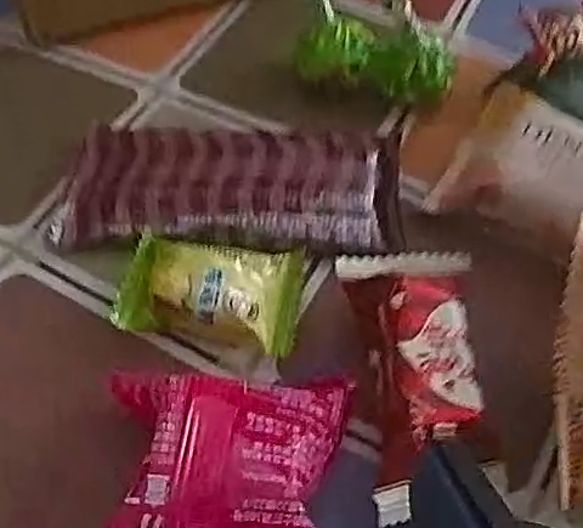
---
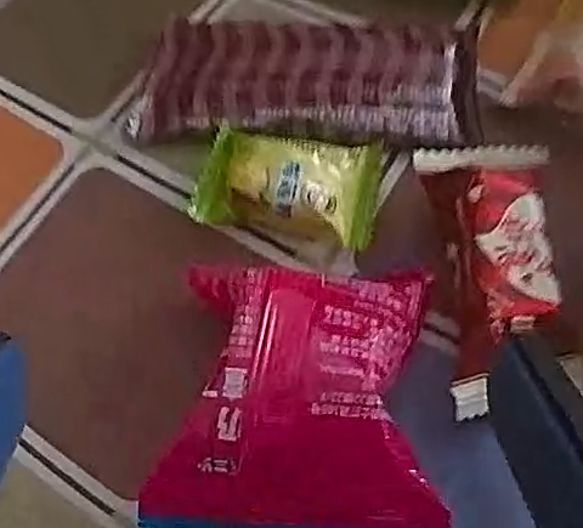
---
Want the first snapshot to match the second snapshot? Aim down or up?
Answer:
down
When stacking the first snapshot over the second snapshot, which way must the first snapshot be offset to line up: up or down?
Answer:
up
